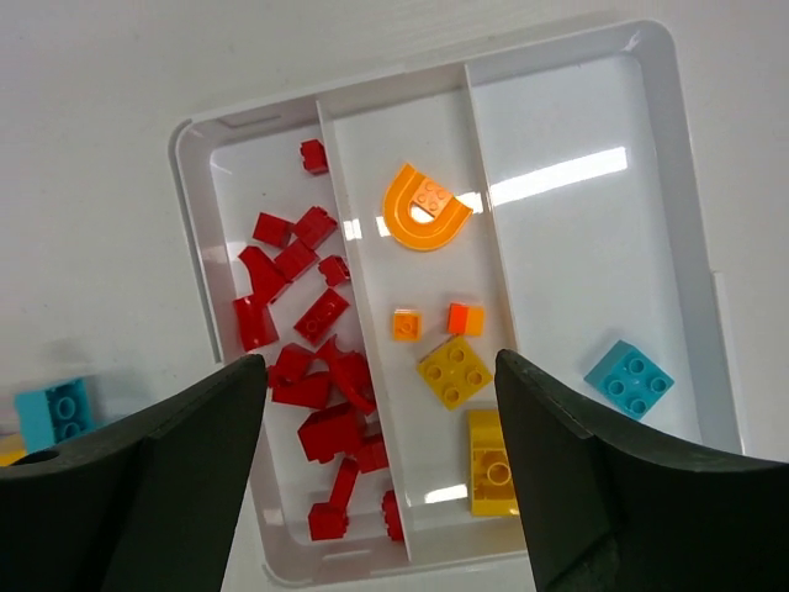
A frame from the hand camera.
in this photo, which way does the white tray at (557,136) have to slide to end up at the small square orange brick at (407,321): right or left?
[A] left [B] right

A

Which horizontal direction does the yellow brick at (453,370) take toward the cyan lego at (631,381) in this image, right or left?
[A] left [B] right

B

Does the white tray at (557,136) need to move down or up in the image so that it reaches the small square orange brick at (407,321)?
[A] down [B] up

A

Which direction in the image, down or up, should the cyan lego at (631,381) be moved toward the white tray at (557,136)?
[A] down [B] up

B

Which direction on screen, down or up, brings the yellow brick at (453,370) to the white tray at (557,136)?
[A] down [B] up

B

